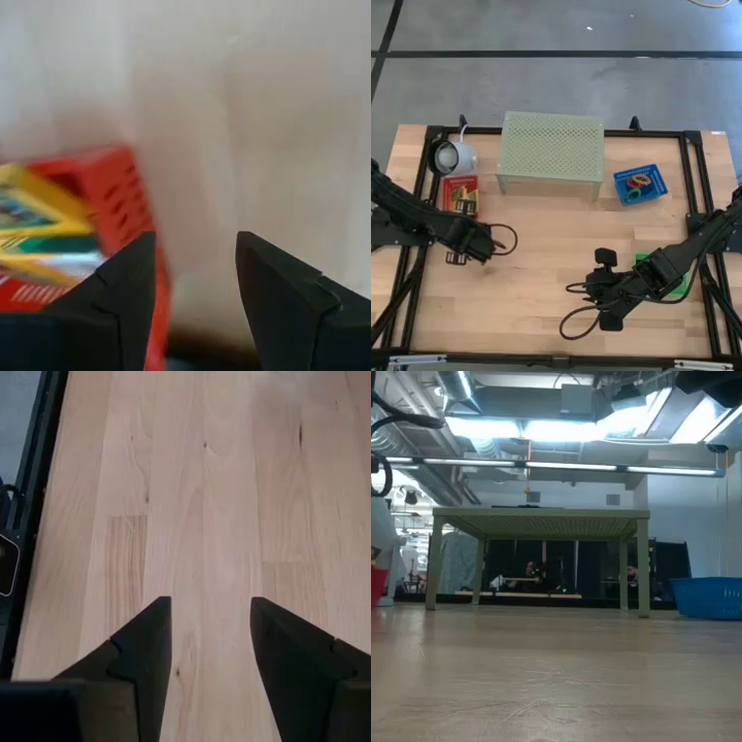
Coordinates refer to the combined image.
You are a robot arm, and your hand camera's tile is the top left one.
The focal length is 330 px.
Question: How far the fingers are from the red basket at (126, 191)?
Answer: 5.8 cm

